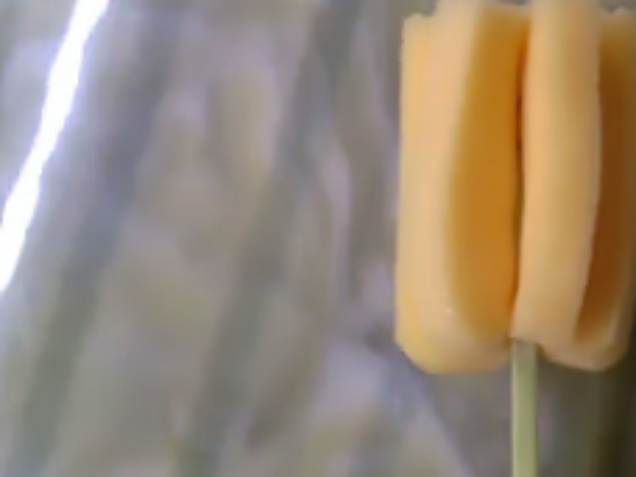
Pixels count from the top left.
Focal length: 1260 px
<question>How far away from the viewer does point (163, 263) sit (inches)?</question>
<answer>About 11.9 in.</answer>
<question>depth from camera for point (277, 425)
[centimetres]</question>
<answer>I'd estimate 29.2 cm.</answer>
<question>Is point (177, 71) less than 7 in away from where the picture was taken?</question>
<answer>nope</answer>
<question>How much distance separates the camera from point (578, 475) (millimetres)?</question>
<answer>The camera is 269 mm from point (578, 475).</answer>
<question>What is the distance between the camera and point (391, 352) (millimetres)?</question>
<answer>283 mm, roughly.</answer>
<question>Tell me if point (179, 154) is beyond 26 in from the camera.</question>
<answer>nope</answer>
